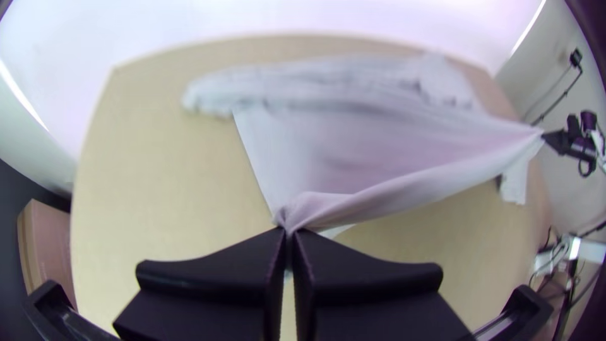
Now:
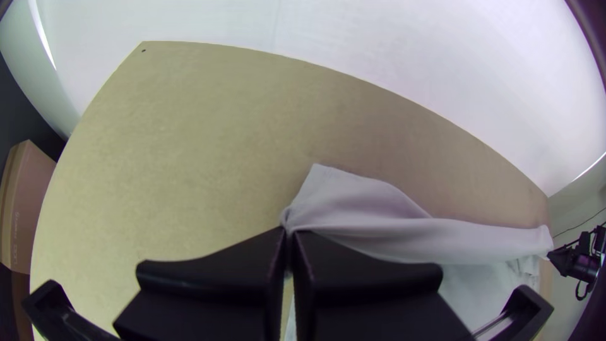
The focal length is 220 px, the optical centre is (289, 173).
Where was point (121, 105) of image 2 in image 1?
[120, 99]
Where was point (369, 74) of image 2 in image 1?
[260, 28]
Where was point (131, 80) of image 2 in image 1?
[120, 86]
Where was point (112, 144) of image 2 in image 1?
[122, 117]
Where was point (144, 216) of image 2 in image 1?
[151, 135]
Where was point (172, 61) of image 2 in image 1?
[141, 68]
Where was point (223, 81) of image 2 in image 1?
[175, 65]
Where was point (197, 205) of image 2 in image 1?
[178, 117]
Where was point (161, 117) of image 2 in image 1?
[147, 93]
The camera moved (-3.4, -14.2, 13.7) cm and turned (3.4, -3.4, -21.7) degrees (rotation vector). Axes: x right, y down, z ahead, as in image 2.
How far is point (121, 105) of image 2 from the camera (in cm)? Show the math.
Same point in image 1: (120, 99)
Lens distortion: too large to triangulate
Depth ≈ 18.4 cm
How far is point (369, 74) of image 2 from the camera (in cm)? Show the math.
Same point in image 1: (260, 28)
Lens distortion: too large to triangulate
Depth ≈ 26.2 cm
